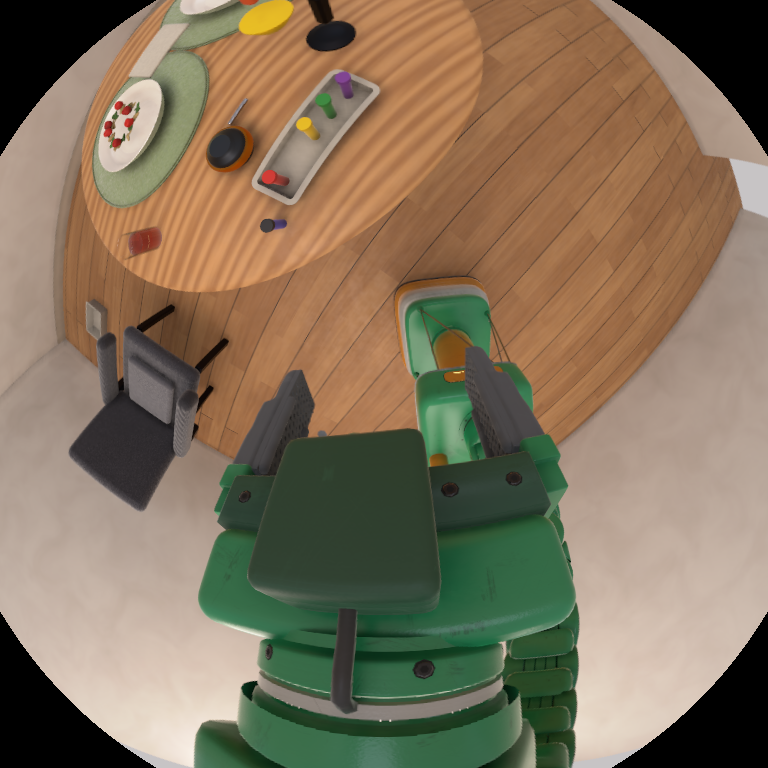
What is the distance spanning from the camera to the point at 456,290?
3.560 ft

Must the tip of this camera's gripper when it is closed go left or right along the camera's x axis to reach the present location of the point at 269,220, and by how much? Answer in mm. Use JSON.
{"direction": "left", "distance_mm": 215}

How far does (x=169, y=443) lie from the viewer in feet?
3.810

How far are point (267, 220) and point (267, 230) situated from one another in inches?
0.79

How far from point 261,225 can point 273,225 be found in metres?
0.024

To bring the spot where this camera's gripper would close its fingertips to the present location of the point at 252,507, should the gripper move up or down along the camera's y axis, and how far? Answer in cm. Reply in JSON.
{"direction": "down", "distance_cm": 4.0}

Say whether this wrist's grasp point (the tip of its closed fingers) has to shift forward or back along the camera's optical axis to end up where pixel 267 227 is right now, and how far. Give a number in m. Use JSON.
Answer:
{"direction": "forward", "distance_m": 0.257}

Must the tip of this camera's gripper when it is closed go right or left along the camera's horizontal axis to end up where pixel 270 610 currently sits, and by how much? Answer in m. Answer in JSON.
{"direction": "left", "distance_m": 0.026}

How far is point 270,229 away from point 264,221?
21 millimetres

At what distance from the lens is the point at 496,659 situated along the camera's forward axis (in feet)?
0.105

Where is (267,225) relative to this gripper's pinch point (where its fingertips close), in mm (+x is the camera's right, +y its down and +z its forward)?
(-220, -295, 255)

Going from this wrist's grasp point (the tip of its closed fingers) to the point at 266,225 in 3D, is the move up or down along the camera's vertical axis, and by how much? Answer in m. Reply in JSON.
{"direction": "up", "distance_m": 0.295}

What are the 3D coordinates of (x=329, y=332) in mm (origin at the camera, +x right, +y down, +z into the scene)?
(-300, -283, 1440)

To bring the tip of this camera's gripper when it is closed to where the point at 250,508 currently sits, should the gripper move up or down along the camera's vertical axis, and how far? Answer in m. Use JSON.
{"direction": "down", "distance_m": 0.040}

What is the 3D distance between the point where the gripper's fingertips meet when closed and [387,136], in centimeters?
54.5

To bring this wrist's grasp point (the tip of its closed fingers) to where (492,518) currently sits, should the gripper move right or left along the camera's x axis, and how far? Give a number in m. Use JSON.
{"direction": "right", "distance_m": 0.025}

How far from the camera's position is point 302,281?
50.04 inches

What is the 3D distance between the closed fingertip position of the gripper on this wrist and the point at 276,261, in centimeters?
52.8

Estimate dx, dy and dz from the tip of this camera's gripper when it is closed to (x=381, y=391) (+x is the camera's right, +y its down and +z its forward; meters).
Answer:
(-0.016, 0.050, 1.511)

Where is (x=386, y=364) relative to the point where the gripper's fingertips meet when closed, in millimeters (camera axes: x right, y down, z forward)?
(14, -109, 1400)
